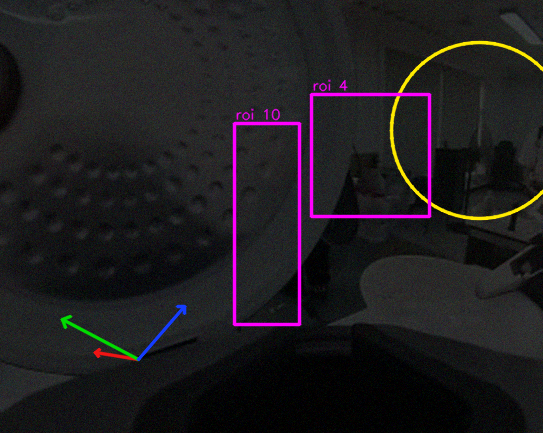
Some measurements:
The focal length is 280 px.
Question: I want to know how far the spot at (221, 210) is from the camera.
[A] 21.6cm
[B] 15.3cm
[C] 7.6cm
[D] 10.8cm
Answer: [B] 15.3cm

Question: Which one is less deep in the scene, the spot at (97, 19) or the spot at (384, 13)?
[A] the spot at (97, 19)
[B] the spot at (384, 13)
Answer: [A] the spot at (97, 19)

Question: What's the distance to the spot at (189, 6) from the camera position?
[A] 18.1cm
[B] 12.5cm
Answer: [B] 12.5cm

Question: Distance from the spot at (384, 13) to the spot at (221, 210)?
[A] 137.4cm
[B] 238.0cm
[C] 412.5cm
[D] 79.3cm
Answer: [C] 412.5cm

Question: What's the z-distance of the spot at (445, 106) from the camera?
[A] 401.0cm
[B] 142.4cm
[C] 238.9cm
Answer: [A] 401.0cm

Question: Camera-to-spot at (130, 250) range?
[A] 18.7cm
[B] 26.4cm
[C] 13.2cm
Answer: [C] 13.2cm

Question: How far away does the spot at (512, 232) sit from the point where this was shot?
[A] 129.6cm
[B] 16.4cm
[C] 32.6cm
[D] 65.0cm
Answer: [A] 129.6cm

